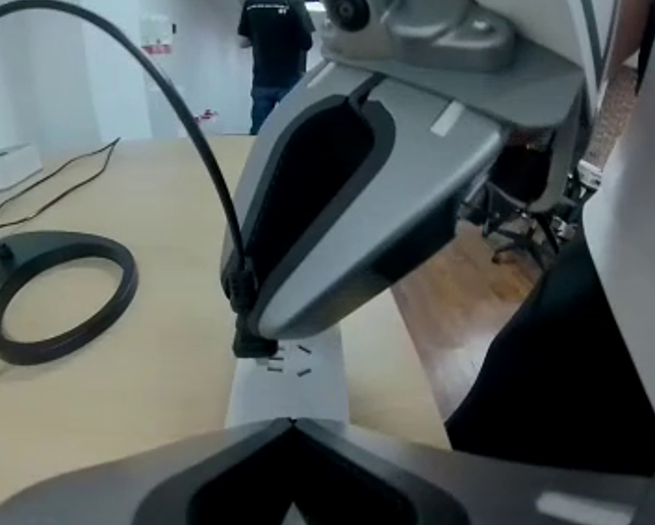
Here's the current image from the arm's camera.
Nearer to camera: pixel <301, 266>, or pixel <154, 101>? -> pixel <301, 266>
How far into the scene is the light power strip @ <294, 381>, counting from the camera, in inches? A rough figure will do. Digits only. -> 5
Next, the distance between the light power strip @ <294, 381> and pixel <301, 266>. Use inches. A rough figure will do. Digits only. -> 2
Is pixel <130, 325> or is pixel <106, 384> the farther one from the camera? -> pixel <130, 325>
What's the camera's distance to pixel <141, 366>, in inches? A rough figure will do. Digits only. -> 6
